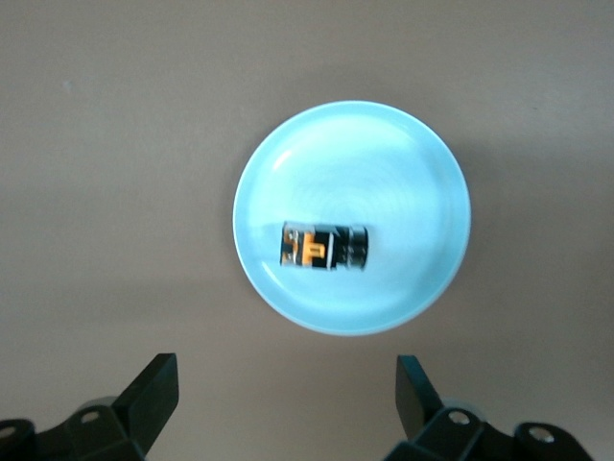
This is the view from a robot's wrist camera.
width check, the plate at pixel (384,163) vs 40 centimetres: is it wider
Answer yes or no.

no

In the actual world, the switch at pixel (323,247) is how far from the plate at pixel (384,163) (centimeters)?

roughly 8.4 centimetres

